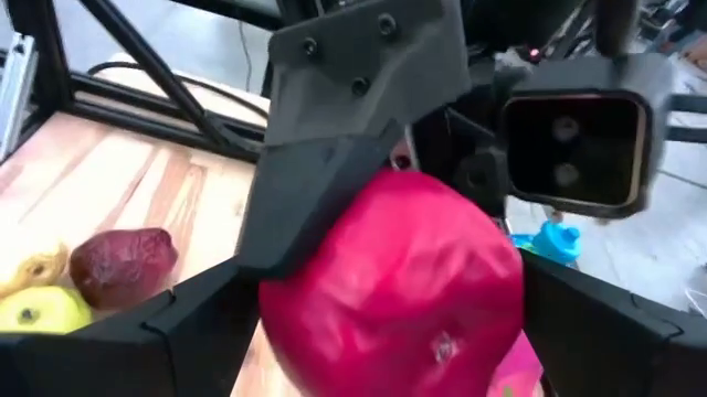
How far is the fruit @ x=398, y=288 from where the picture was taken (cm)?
7.2
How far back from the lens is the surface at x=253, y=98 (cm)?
67.8
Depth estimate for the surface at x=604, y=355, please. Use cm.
6.9
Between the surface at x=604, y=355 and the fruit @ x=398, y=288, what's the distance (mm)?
42
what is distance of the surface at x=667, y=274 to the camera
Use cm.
248.2
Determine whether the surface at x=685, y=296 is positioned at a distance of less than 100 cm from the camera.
no
